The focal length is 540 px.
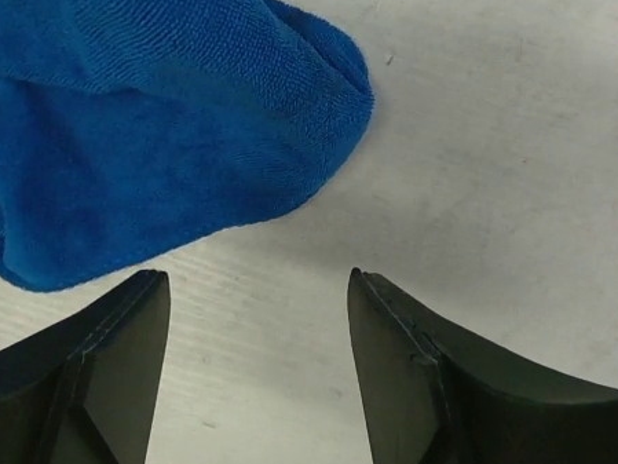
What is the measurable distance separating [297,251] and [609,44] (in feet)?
0.384

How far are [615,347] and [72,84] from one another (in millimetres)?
207

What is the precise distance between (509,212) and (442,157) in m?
0.030

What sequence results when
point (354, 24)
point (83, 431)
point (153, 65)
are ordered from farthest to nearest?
point (354, 24) → point (153, 65) → point (83, 431)

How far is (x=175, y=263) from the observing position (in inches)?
7.96

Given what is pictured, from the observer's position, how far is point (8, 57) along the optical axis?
15.0 cm

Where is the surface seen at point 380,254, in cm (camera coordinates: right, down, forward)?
(2.5, 0.8, 19.7)

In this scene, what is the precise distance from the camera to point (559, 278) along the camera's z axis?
0.197 meters

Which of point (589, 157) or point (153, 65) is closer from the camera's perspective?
point (153, 65)

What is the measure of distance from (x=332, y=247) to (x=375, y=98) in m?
0.054

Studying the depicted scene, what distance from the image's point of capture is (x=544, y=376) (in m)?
0.079

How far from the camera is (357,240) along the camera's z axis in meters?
0.195

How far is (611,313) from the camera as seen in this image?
0.202 meters

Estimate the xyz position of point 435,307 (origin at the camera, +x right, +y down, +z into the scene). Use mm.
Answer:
(46, 27, 204)

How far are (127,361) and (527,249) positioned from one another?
0.144m

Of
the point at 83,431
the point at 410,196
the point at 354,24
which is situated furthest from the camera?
the point at 410,196

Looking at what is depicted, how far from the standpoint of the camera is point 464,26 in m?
0.166

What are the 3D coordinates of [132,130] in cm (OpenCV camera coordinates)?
(-5.7, -3.3, 17.0)

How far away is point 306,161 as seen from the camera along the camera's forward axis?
17.2 centimetres

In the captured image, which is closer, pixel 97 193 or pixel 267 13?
pixel 267 13

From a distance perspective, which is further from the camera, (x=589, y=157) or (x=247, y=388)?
(x=247, y=388)

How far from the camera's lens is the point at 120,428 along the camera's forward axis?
100 mm

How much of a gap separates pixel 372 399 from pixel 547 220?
0.330ft
